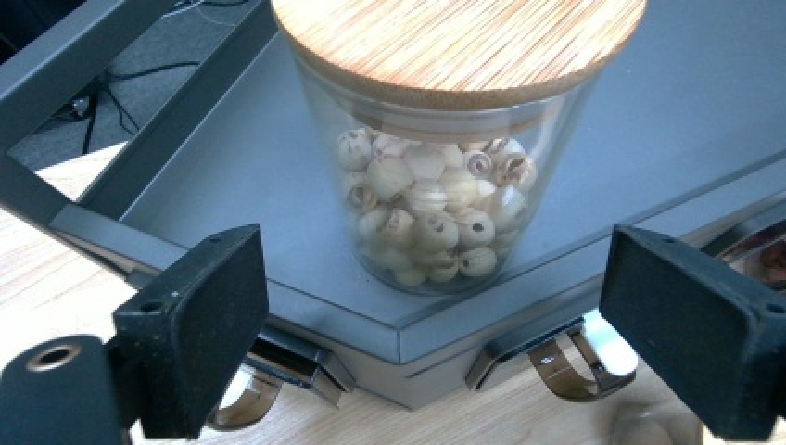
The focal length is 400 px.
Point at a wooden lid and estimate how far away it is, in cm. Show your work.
Position in the image: (438, 54)
Edges: (299, 54), (614, 54)
Size in pixels = 614 - 299 = 315 px
Physical size: about 5.2 cm
Distance from the camera = focal length * physical size / size in pixels = 400 * 5.2 / 315 = 6.6 cm
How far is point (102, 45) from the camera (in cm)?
13.3
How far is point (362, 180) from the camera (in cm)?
9.3
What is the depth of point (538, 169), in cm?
8.7
